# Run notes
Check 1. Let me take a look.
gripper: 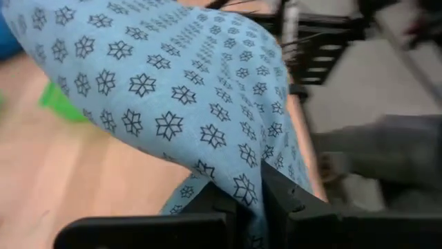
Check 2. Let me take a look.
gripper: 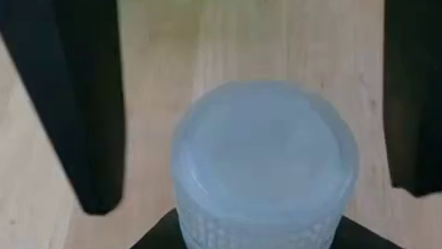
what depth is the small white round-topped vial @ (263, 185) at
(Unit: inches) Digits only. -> 2.5
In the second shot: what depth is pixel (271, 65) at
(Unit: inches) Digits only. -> 7.9
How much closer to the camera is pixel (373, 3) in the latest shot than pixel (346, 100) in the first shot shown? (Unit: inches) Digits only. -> 58.7
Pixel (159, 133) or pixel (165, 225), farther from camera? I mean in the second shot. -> pixel (159, 133)
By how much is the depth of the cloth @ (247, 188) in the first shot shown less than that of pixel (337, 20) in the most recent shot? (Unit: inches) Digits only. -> 5.4
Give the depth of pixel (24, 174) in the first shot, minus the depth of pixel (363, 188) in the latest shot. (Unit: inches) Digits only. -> 7.3
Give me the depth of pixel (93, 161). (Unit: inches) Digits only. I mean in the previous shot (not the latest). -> 14.8
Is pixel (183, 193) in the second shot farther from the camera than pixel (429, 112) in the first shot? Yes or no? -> no
